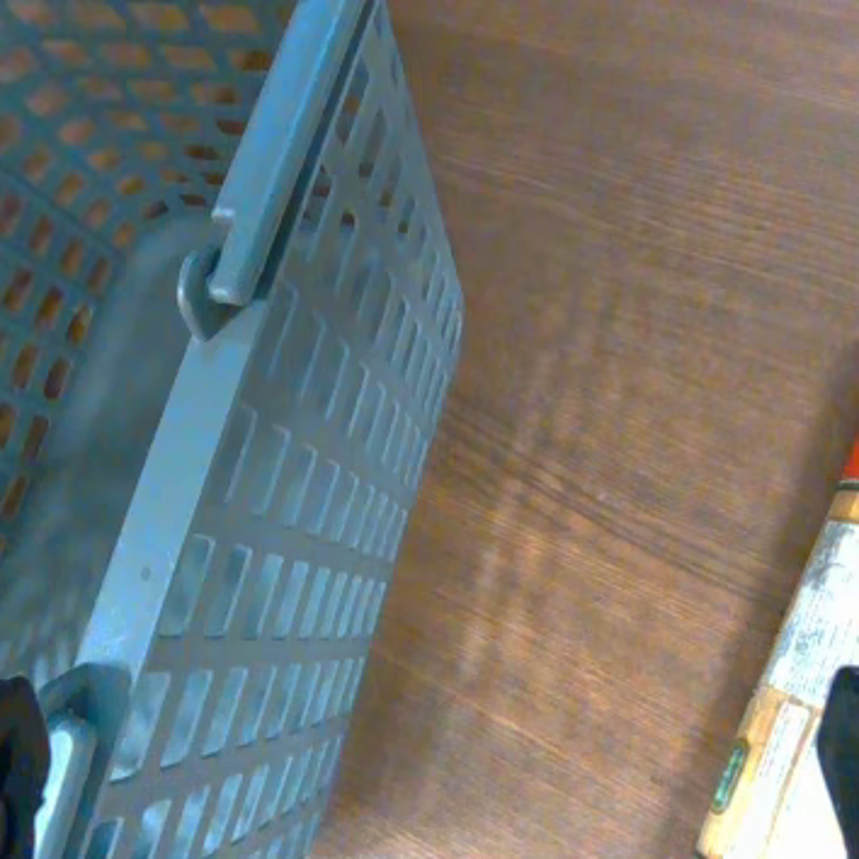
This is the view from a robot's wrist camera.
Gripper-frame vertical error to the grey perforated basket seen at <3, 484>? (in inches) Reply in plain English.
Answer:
The TCP, moving up or down in the gripper's own frame to center on the grey perforated basket seen at <3, 484>, needs to go 5.9 inches down.
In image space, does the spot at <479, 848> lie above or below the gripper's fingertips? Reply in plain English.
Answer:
In the photo, the spot at <479, 848> is below the gripper's fingertips.
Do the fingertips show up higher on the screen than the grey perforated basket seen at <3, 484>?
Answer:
No.
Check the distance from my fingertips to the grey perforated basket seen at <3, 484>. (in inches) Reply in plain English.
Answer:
The separation between the fingertips and the grey perforated basket seen at <3, 484> measures 17.0 inches.
